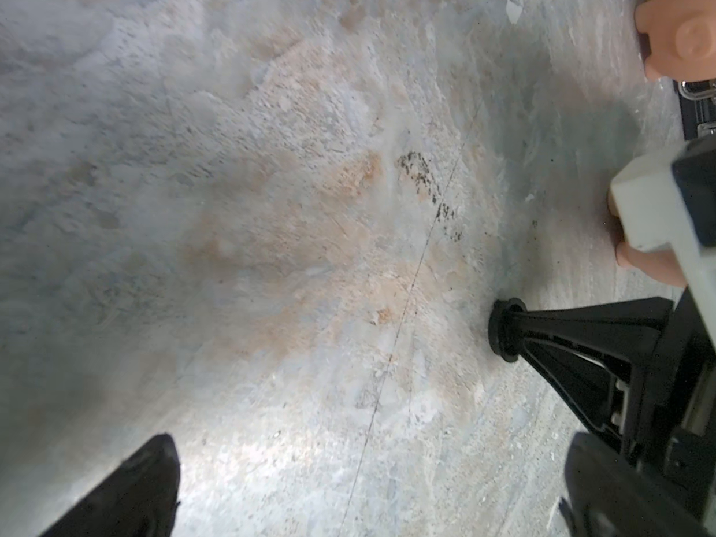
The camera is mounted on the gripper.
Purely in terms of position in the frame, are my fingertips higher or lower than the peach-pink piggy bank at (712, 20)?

Lower.

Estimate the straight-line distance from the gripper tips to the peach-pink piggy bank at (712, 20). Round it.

0.45 meters.

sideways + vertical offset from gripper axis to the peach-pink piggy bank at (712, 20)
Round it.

Right 0.30 meters, up 0.09 meters.

